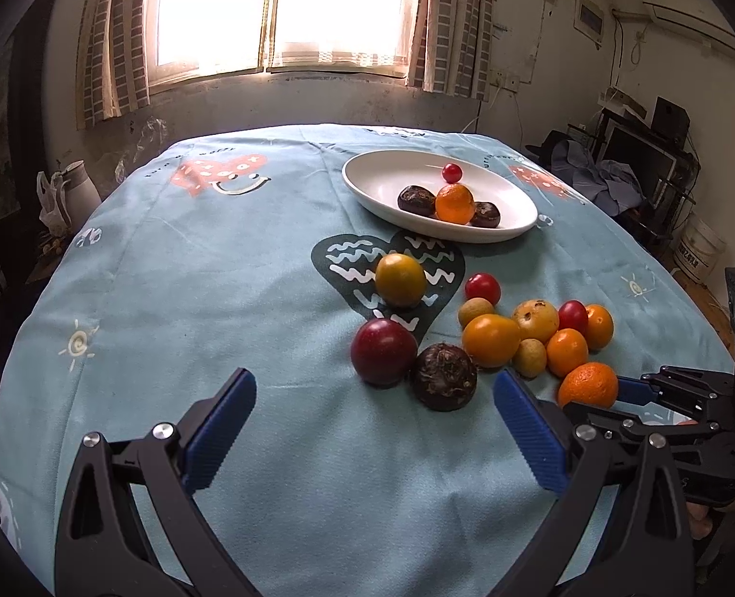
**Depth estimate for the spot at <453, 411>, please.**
16.5 cm

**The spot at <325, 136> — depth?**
51.8 cm

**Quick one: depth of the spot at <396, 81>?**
92.4 cm

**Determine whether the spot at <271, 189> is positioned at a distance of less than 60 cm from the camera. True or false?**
True

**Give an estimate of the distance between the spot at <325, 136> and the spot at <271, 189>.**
26.2 cm

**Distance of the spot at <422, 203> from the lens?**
30.0 cm

